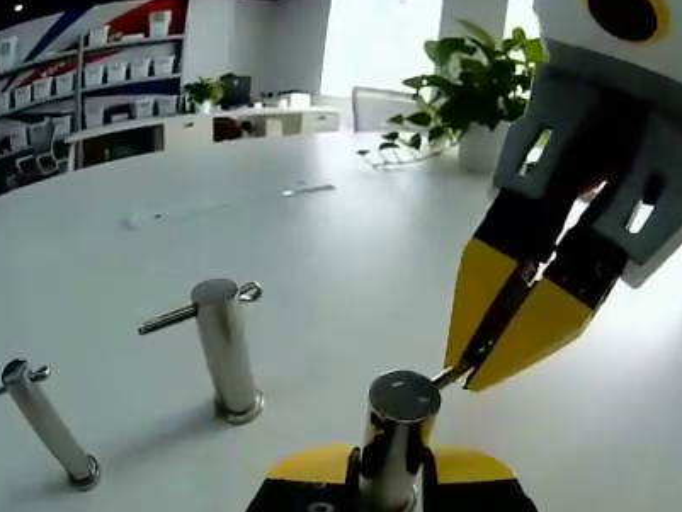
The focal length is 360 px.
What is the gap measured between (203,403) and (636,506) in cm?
21.8

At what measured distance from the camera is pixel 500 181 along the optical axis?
0.120m

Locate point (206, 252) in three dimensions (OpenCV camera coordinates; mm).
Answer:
(-122, -5, 312)

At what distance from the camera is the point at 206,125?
2.522 meters

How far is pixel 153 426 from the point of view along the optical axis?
0.142 metres

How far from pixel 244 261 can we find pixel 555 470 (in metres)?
0.268

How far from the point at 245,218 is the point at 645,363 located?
404 millimetres

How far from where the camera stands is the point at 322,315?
9.18 inches

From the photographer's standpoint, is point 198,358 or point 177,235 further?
point 177,235

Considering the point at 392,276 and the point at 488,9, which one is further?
the point at 488,9

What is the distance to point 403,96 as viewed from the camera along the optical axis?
1695 mm

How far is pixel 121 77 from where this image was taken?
11.866ft

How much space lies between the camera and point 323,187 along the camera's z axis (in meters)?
0.519

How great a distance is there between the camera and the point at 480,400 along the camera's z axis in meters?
0.166

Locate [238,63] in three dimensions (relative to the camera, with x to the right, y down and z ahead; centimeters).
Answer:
(-157.6, -286.6, 469.2)

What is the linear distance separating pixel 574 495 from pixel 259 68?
19.180ft

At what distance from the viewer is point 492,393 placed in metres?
0.170

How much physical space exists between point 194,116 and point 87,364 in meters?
2.750

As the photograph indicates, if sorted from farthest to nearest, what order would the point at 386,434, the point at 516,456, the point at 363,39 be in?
the point at 363,39 → the point at 516,456 → the point at 386,434

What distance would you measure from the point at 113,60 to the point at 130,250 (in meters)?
5.115

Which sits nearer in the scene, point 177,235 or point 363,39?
point 177,235

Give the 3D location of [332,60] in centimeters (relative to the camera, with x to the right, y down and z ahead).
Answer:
(-15.9, -236.1, 390.4)

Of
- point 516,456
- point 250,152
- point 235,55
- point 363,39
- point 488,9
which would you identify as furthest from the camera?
point 235,55
